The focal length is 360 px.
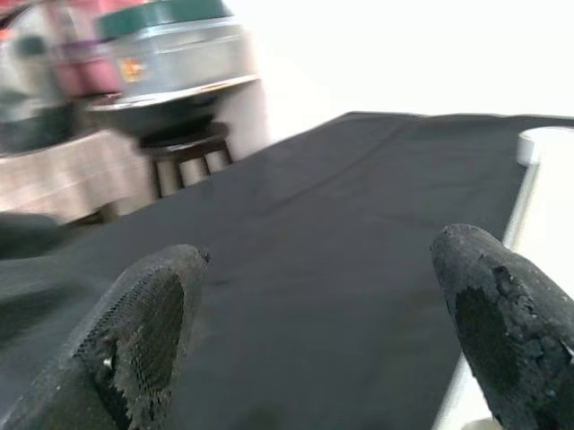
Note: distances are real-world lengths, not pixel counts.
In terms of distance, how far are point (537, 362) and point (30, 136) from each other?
42.53 inches

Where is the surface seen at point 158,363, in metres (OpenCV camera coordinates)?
(-0.026, 0.029, 0.071)

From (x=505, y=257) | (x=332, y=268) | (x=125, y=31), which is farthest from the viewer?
(x=125, y=31)

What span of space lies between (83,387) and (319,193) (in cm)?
39.7

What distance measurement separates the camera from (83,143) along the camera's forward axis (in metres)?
0.952

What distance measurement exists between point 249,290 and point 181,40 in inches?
27.03

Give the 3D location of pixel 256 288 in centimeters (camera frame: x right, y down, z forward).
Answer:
(-2.7, 6.1, 29.4)

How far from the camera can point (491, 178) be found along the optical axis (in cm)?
40.7

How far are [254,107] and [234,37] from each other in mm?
174

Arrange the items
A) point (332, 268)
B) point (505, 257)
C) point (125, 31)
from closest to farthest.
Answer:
point (505, 257) < point (332, 268) < point (125, 31)

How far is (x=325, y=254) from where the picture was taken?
324 mm

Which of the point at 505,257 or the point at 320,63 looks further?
the point at 320,63

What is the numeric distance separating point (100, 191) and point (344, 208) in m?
0.845

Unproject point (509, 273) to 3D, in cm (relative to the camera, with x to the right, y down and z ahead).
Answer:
(4.1, 1.1, 6.9)

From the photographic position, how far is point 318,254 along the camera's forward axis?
326 millimetres

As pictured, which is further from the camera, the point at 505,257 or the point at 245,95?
the point at 245,95

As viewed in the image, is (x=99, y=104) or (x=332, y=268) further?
(x=99, y=104)

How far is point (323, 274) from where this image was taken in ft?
0.979

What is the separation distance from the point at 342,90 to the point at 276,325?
640mm

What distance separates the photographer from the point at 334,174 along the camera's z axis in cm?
49.0

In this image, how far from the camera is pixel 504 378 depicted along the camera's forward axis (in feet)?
0.231

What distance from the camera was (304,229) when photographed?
1.212 ft

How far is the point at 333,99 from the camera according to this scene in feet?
2.625
